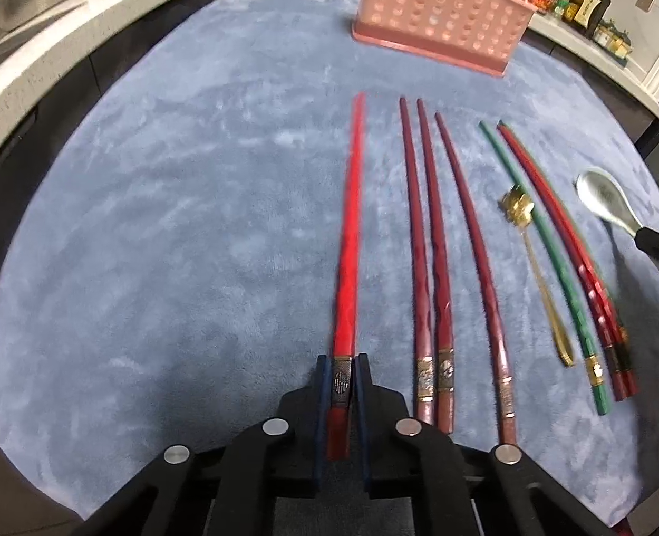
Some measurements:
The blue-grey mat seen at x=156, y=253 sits 6 in from the camera.
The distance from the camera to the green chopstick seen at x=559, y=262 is 7 in.
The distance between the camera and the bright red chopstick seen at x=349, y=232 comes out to 7 in.
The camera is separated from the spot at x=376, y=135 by 8 in.
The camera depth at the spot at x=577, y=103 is 13 in.
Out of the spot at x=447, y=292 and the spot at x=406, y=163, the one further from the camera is the spot at x=406, y=163.
